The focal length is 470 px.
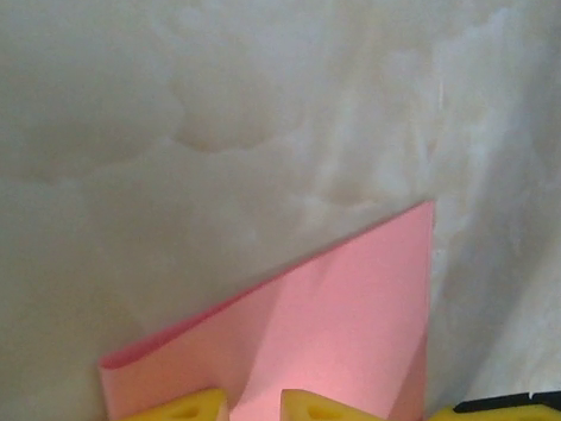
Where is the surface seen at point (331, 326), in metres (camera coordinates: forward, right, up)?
(0.112, 0.012, -0.028)

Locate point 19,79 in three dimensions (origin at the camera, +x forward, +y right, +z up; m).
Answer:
(0.058, -0.033, 0.017)

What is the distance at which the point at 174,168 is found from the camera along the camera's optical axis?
2.97 inches

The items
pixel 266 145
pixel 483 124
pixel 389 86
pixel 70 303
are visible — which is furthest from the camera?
pixel 483 124

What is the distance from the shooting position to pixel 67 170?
0.064 m

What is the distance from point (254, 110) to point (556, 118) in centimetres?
14.7

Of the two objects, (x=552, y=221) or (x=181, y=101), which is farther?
(x=552, y=221)

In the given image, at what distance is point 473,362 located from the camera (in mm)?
177

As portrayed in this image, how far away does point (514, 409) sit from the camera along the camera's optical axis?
0.484 feet

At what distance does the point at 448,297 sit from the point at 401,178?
53 millimetres

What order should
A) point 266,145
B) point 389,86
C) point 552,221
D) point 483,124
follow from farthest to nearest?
point 552,221
point 483,124
point 389,86
point 266,145

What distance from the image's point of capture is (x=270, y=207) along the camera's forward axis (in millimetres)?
91

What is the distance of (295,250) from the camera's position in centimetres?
9.8

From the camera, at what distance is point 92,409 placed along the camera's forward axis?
0.237 feet

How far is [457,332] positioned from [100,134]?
13.9 cm

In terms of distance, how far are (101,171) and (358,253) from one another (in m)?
0.066

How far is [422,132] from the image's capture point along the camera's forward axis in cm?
12.3

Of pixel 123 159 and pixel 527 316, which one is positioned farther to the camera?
pixel 527 316

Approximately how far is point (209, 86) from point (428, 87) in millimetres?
66

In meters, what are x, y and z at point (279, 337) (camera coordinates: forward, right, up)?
(0.100, 0.000, -0.027)

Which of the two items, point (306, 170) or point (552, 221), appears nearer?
point (306, 170)

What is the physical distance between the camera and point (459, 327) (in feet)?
0.530
